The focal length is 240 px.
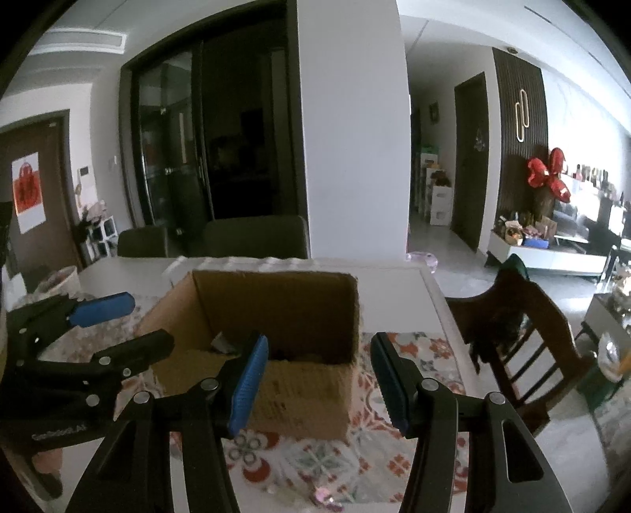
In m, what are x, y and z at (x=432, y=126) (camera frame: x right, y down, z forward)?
(1.953, -2.500, 3.311)

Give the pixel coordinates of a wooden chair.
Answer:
[525,339]

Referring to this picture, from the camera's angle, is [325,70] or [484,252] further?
[484,252]

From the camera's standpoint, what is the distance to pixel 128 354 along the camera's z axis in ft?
0.304

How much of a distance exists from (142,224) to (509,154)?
3431 millimetres

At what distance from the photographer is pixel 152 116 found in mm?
1280

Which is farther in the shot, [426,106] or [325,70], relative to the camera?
[426,106]

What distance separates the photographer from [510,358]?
0.393m

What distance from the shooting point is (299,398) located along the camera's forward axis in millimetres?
192

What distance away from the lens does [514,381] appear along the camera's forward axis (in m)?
0.348

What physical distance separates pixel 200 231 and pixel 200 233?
1.7cm

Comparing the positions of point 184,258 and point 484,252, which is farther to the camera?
point 484,252

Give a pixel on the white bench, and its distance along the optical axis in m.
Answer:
[394, 284], 0.550 m

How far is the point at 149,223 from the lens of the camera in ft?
5.592

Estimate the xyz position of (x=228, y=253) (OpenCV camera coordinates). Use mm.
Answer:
(-298, -58, 756)

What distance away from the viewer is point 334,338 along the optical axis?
0.337 m

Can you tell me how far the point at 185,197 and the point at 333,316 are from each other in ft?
5.782

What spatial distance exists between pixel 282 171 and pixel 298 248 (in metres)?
0.946

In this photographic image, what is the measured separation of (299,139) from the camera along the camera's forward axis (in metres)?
1.212
